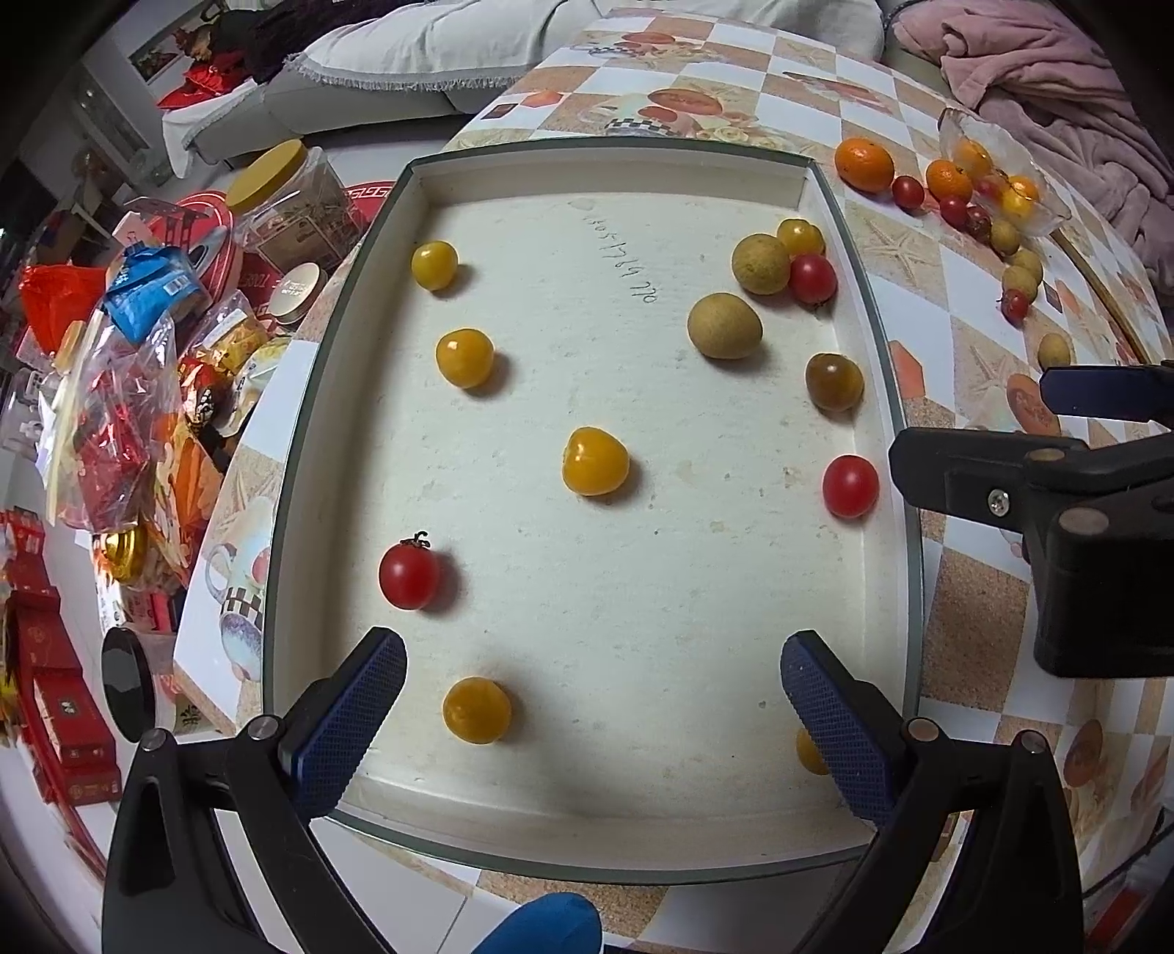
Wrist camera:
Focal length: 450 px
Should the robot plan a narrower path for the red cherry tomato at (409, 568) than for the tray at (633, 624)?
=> yes
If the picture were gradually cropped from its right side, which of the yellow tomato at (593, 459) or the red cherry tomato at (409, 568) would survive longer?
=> the red cherry tomato
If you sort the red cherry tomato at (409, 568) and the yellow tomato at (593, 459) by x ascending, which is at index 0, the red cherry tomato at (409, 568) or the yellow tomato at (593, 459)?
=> the red cherry tomato
